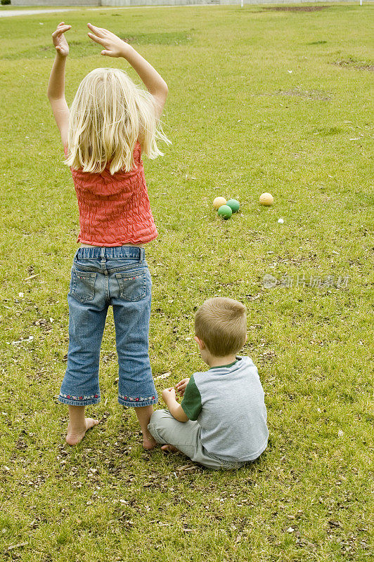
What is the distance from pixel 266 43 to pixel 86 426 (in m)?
14.7

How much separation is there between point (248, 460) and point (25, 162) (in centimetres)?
604

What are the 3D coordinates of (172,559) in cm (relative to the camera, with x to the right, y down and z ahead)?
(-6, 120, 250)

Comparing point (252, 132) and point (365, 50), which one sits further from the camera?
point (365, 50)

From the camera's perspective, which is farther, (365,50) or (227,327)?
(365,50)

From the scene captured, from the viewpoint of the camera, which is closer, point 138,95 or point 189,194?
point 138,95

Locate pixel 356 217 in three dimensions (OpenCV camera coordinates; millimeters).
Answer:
(1692, -634, 5805)

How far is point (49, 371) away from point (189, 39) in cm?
1557

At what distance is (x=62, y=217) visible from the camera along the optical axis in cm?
612

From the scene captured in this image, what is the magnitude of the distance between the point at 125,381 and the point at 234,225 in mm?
3087

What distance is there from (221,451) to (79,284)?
108 centimetres

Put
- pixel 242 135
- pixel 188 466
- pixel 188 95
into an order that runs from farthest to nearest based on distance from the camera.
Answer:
1. pixel 188 95
2. pixel 242 135
3. pixel 188 466

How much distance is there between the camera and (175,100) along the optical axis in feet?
35.4

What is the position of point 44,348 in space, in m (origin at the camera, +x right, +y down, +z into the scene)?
(-1.00, 0.47, 4.07)

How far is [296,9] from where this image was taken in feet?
79.7

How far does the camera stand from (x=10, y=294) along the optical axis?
4762 millimetres

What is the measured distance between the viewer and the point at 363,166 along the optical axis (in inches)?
283

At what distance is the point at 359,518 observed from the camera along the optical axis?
2.63 m

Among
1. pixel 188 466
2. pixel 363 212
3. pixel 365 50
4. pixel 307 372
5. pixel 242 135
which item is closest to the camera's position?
pixel 188 466

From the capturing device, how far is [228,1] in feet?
112

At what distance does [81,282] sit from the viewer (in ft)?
9.27

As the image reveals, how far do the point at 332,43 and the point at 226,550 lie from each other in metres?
15.2

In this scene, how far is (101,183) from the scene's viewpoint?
8.91ft
